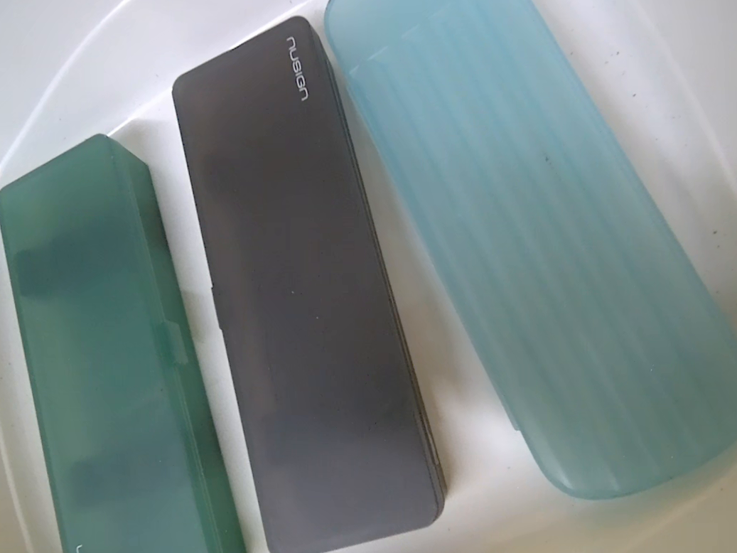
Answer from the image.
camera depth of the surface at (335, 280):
18.7 cm
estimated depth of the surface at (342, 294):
18.5 cm
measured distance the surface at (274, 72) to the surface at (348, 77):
3.1 cm
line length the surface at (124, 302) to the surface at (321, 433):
10.6 cm
